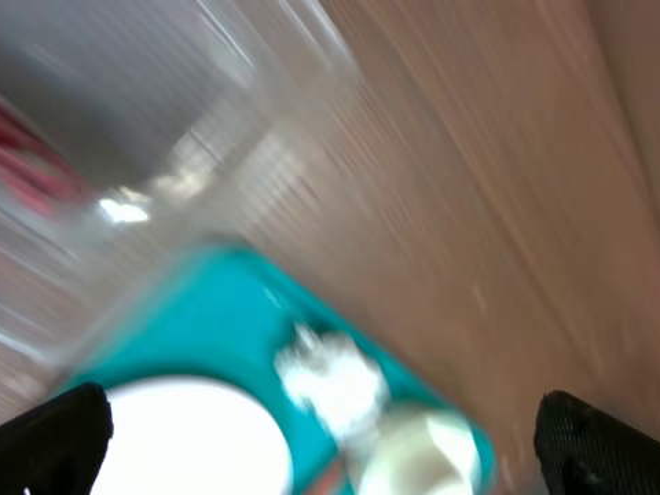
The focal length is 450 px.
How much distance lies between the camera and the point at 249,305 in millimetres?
322

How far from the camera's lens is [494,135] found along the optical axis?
37.3 centimetres

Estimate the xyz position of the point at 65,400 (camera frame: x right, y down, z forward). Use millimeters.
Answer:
(-48, 28, 80)

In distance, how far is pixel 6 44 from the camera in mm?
225

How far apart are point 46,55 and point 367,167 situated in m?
0.209

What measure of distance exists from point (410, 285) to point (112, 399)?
240 millimetres

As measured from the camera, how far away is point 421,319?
0.398 meters

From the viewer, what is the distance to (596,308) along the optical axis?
19.67 inches

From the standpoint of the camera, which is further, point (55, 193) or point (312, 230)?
point (312, 230)

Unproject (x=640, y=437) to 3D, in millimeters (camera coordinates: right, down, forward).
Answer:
(49, 30, 71)

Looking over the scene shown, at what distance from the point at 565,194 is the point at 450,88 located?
17.4 centimetres

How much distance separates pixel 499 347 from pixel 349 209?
0.233 metres

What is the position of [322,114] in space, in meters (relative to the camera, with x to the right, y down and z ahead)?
(-0.005, -0.091, 0.308)

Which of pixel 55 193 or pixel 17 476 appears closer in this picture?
pixel 17 476

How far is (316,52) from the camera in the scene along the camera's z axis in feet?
0.967

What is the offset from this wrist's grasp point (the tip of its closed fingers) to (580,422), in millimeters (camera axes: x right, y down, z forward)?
(47, -2, -15)

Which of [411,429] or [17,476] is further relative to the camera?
[411,429]

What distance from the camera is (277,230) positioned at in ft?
1.043

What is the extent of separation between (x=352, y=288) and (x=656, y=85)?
12.31 inches

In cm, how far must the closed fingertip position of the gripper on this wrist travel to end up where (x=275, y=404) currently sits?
28.0

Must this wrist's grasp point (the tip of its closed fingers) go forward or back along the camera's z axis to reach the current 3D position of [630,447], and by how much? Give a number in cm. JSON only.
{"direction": "back", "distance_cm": 2.6}

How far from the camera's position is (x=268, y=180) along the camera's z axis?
30.5cm

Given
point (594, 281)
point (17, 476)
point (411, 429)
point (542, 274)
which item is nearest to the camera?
point (17, 476)

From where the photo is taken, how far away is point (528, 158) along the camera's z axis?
0.397 m

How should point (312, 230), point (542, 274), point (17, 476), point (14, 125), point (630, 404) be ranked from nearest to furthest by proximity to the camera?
point (17, 476)
point (14, 125)
point (312, 230)
point (542, 274)
point (630, 404)

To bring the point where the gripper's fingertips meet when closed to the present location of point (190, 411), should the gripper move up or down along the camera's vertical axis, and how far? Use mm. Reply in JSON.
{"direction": "down", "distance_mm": 85}

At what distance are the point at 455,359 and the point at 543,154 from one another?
0.206 m
